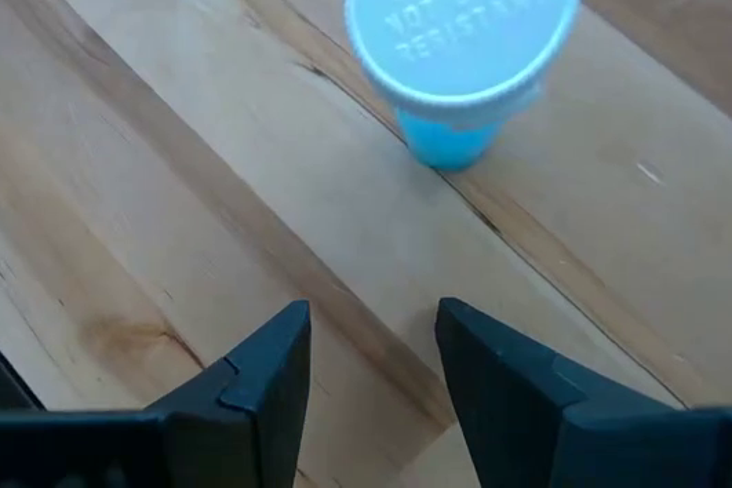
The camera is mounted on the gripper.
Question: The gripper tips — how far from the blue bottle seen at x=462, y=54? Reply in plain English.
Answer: Around 70 mm to the blue bottle seen at x=462, y=54.

